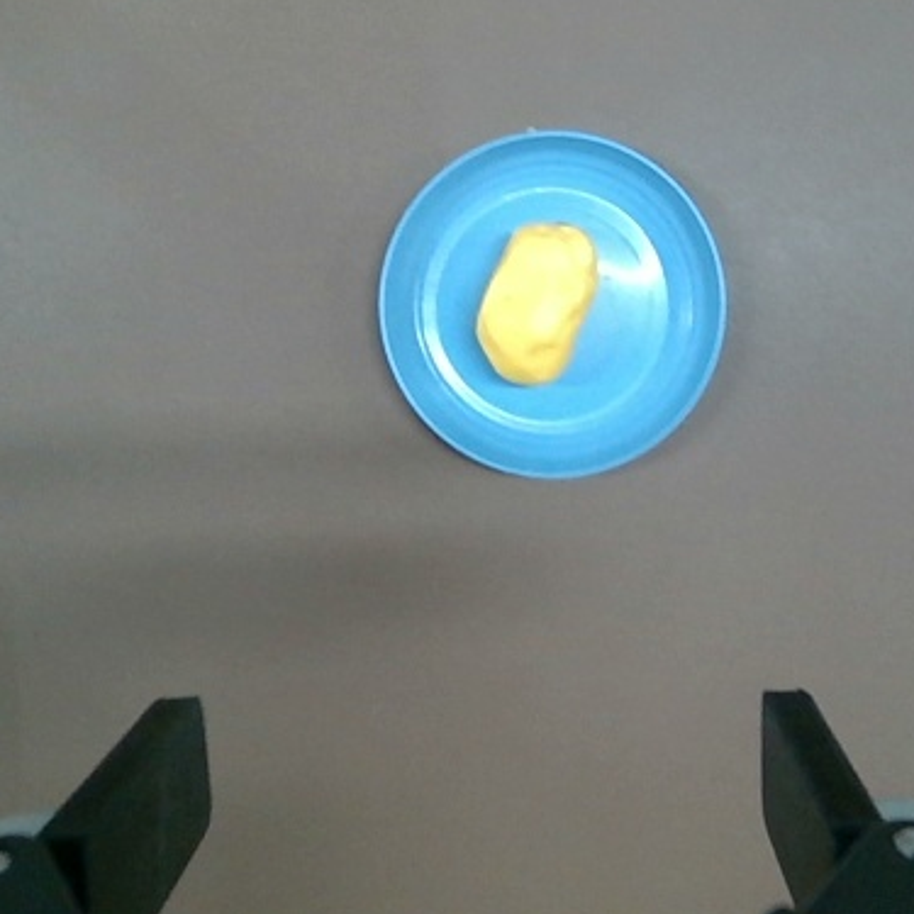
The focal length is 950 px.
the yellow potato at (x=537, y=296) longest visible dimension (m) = 0.09
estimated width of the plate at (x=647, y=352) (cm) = 20
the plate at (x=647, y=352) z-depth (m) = 0.55
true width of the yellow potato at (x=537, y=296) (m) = 0.06
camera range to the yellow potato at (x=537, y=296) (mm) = 505
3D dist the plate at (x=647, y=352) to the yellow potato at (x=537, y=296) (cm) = 9
